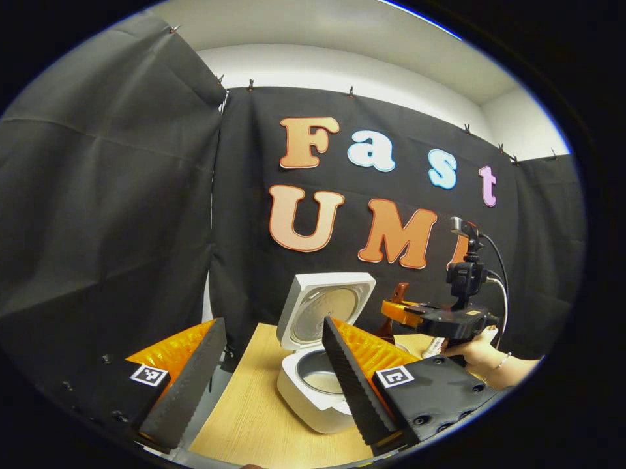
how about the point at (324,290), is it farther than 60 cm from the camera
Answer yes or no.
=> no
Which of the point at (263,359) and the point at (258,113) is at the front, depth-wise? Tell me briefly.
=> The point at (263,359), I think.
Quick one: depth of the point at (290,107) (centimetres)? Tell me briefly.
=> Around 88.7 cm.
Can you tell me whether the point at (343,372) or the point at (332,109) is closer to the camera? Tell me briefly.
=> Closer: the point at (343,372)
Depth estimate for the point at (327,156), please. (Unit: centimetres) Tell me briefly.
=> Looks like 90.1 cm.
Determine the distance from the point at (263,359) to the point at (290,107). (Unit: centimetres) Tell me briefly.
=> ~126.6 cm
